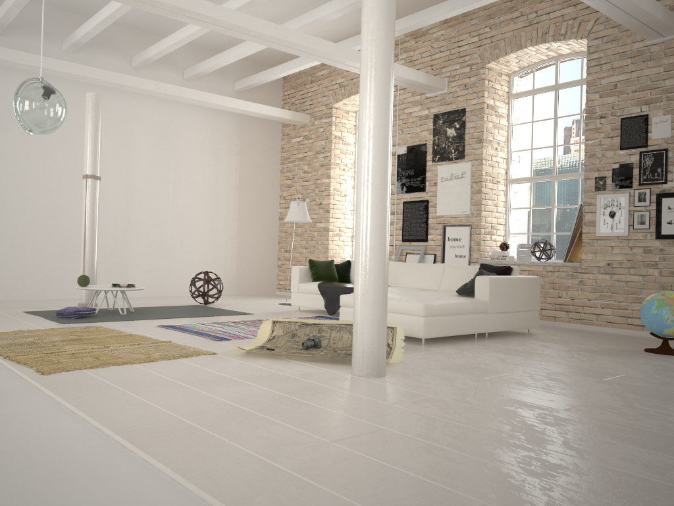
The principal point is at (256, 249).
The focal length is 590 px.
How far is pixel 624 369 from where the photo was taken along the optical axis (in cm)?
471

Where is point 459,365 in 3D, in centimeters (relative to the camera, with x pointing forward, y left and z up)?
(465, -161, -92)

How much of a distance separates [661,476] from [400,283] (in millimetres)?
5782

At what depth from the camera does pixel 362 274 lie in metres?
4.11

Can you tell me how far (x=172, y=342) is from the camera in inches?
210

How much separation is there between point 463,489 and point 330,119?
385 inches

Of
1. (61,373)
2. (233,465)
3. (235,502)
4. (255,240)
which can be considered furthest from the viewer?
(255,240)

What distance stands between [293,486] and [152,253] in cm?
888

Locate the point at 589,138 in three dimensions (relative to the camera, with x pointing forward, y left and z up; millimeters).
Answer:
(7474, -4245, 1416)

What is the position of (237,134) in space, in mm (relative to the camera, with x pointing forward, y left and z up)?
(11844, 367, 2337)

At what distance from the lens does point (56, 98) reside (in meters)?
5.52

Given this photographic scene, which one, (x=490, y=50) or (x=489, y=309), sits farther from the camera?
(x=490, y=50)

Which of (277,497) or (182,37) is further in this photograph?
(182,37)

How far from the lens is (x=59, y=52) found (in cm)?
969

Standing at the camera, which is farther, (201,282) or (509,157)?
(201,282)

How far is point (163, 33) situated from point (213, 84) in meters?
1.38

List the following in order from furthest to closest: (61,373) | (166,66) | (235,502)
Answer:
1. (166,66)
2. (61,373)
3. (235,502)

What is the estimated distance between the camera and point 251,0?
298 inches

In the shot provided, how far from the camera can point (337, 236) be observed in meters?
11.4

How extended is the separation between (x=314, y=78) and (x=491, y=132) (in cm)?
411

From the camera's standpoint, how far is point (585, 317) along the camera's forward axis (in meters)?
7.45

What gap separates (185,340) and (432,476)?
3577 mm

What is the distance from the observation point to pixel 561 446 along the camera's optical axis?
2685 mm
